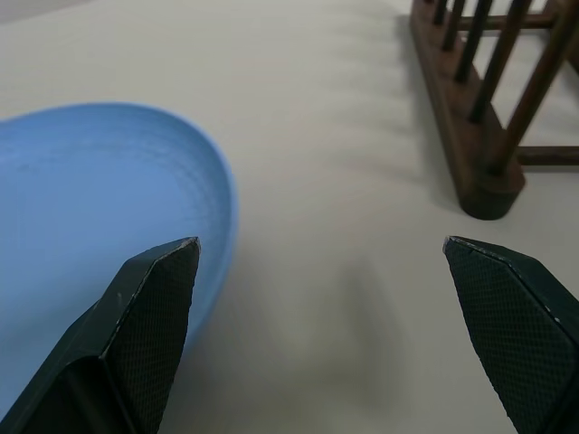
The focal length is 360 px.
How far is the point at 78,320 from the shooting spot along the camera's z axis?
6.4 centimetres

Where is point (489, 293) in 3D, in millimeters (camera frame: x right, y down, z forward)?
(44, 17, 78)

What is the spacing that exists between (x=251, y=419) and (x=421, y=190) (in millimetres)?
121

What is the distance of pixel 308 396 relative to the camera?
0.111 meters

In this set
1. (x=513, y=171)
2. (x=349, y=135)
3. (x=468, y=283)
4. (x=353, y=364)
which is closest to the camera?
(x=468, y=283)

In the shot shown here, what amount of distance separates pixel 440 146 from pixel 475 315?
0.124 m

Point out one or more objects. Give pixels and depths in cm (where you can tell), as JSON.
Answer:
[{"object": "rack", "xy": [488, 108], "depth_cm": 18.1}, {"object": "blue plate", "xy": [91, 226]}]

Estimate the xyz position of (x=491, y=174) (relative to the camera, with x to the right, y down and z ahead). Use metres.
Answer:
(0.087, -0.019, 0.153)

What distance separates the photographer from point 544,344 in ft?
0.208

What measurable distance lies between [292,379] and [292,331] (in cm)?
1.6

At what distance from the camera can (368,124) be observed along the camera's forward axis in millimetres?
203

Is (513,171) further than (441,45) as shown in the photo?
No

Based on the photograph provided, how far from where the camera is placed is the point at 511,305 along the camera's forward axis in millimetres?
72

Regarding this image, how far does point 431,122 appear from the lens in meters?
0.201

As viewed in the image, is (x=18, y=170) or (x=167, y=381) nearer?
(x=167, y=381)

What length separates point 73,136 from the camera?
19.8cm

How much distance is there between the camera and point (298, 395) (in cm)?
11.2

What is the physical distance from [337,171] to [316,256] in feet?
0.175
